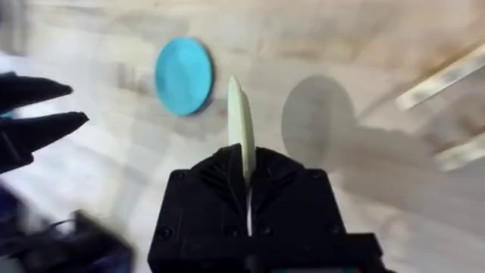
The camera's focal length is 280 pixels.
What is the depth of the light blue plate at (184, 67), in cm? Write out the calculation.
Actual size ~ 11.5 cm
Edges: (183, 37), (183, 114)
Apparent size = 114 - 37 = 77 px
Distance from the camera = focal length * actual size / apparent size = 280 * 11.5 / 77 = 41.8 cm
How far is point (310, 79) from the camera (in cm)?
32.8
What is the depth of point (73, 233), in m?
0.573
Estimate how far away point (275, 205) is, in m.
0.125
